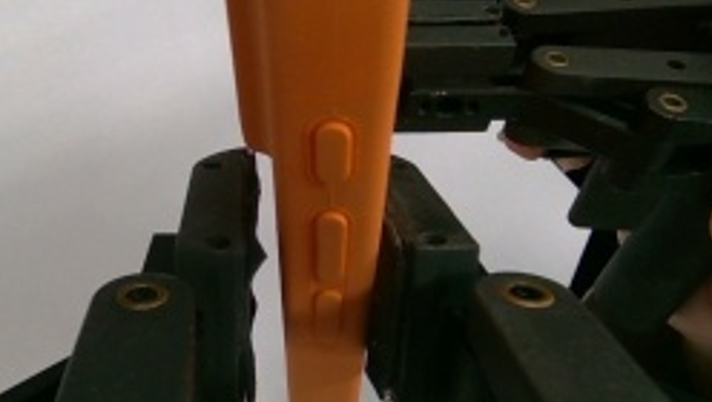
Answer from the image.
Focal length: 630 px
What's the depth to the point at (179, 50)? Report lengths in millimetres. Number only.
315
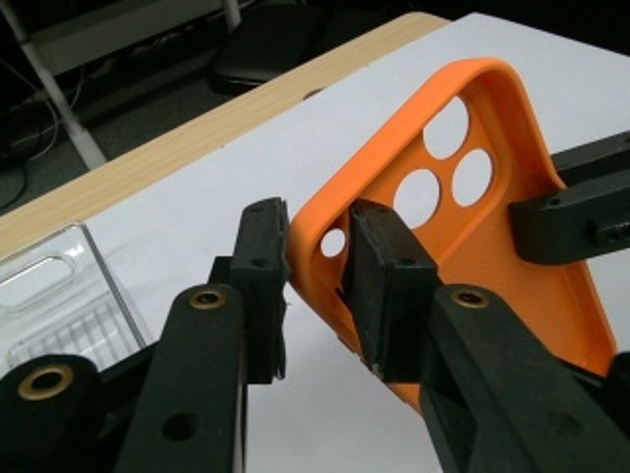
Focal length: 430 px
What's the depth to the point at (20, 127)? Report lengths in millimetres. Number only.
1606
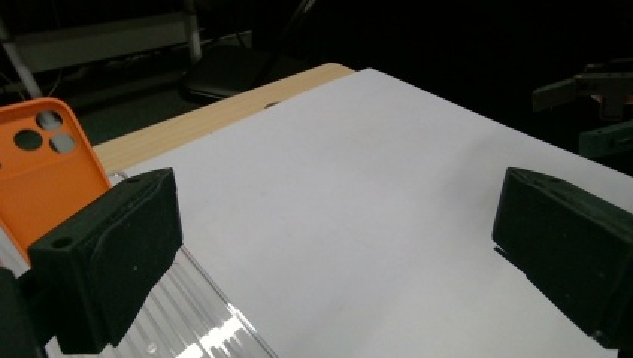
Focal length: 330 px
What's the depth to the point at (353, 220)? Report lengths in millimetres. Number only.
370
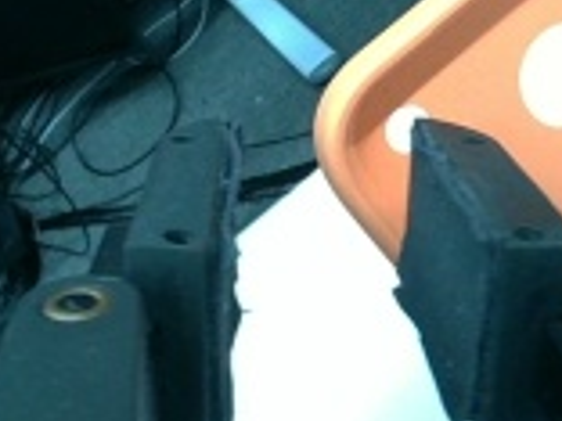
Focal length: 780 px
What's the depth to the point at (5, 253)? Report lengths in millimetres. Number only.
1367
